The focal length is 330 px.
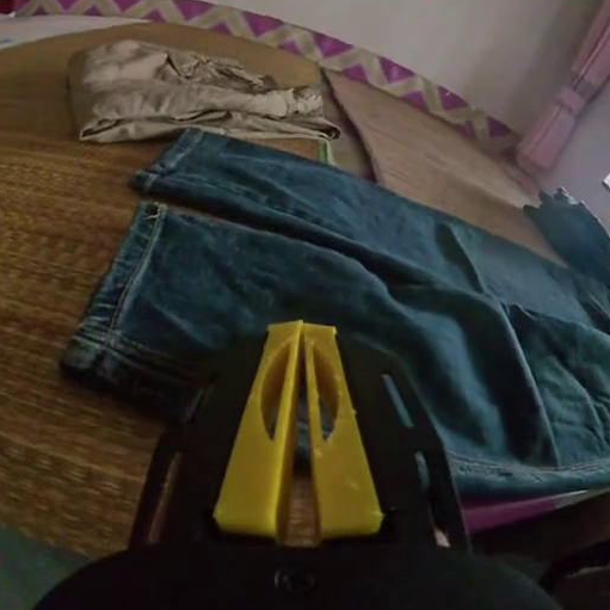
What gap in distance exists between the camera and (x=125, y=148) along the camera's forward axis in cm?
42.3

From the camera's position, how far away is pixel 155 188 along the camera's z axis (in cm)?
36.2

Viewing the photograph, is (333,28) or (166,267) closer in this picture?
(166,267)

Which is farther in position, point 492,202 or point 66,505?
point 492,202

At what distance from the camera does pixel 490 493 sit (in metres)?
0.250

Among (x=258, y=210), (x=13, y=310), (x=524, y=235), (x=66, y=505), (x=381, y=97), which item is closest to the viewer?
(x=66, y=505)

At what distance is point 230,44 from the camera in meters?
1.470

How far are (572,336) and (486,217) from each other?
45.7cm

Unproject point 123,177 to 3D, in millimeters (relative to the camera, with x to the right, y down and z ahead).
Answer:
(-229, -164, 375)

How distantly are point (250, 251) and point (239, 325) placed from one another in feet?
0.296

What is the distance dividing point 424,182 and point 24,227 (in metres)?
0.845

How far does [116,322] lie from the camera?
8.57 inches

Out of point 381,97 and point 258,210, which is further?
point 381,97

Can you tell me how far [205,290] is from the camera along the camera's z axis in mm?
285

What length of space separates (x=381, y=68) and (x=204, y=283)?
2.529 m

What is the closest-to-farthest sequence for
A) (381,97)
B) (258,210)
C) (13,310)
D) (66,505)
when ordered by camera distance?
1. (66,505)
2. (13,310)
3. (258,210)
4. (381,97)

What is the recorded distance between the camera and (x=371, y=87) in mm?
1988

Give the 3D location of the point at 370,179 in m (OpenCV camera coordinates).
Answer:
(0.142, -0.275, 0.701)

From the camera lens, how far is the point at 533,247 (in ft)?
2.812

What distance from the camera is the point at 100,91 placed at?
0.401m

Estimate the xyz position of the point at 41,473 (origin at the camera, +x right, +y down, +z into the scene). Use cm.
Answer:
(-16.8, 10.3, 15.7)

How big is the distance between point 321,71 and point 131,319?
2076 millimetres

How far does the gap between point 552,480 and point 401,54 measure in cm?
266.0
